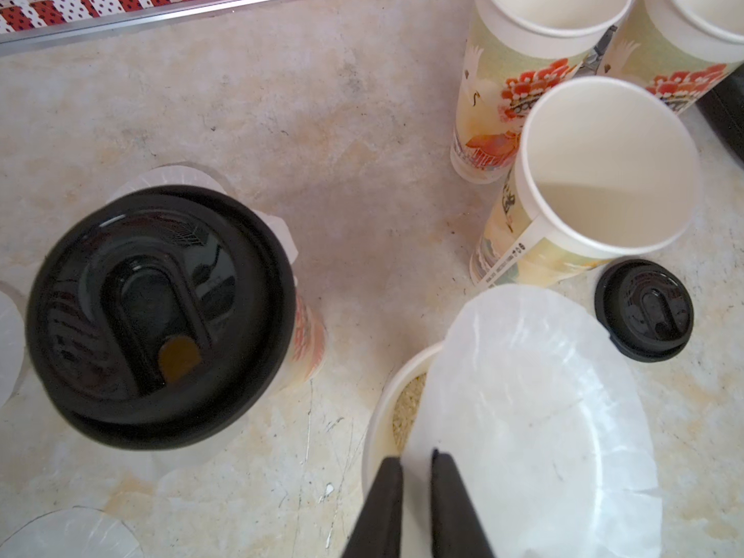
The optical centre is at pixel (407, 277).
where's the black lid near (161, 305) relative to the fingertips? xyz in centimeters, axes x right, y down, z forward (-8.4, -4.2, 1.9)
How far is the cup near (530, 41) from the closed-fingertip point along each camera axis (x right, y down, z forward)? Report x, y, z in centimeters, measured from the fingertips. (6.3, -17.0, 9.3)
